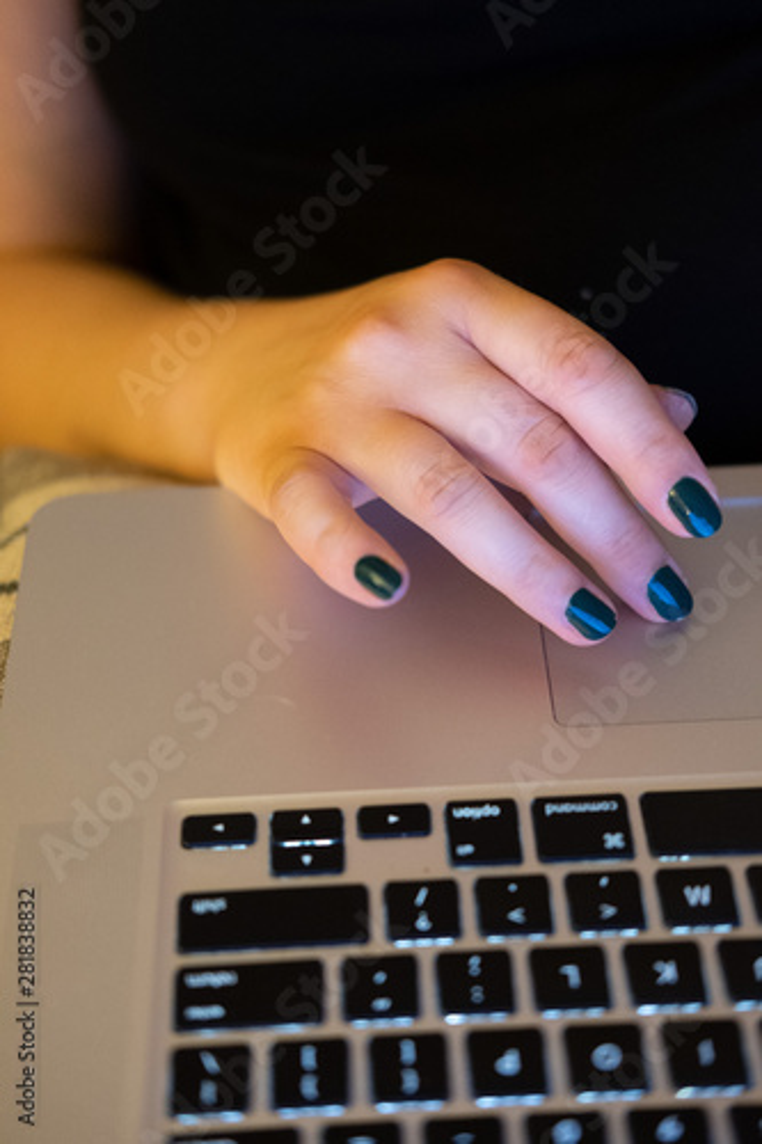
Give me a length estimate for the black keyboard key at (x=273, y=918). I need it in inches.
It's about 1.5 inches long.
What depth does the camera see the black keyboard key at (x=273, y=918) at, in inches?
About 14.1 inches from the camera.
